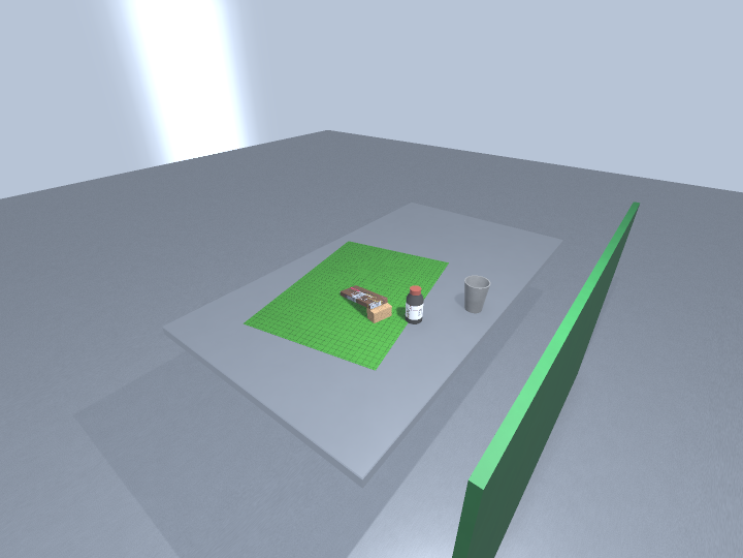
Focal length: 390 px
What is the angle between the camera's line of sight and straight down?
59 deg
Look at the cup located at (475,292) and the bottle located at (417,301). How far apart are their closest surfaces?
13 cm
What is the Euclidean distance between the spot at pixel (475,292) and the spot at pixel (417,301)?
17 cm
